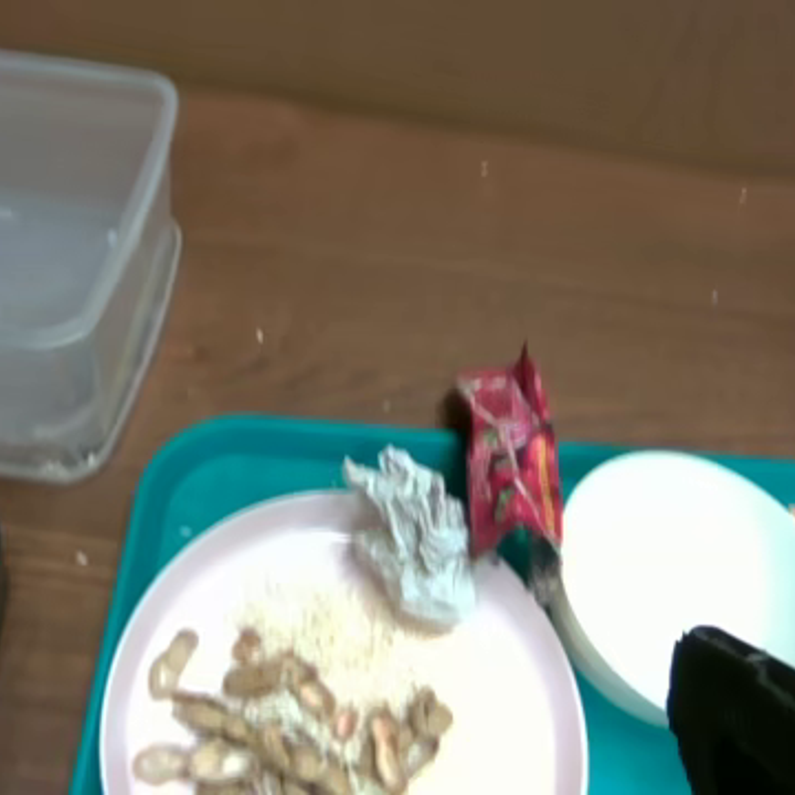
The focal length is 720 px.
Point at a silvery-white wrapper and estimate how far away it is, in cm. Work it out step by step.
Location: (409, 548)
Endpoints: (400, 452), (421, 619)
Span in pixels = √((421 − 400)² + (619 − 452)²) = 168 px
True span ≈ 6.9 cm
Distance = focal length × true span / span in pixels = 720 × 6.9 / 168 = 29.6 cm
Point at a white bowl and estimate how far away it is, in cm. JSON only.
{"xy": [690, 553], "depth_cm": 31.5}
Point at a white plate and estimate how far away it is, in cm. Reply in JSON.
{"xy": [497, 672], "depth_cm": 29.9}
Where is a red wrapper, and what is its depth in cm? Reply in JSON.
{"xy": [513, 467], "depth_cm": 29.6}
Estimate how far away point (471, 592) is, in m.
0.297
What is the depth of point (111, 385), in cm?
33.6
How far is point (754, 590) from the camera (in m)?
0.314
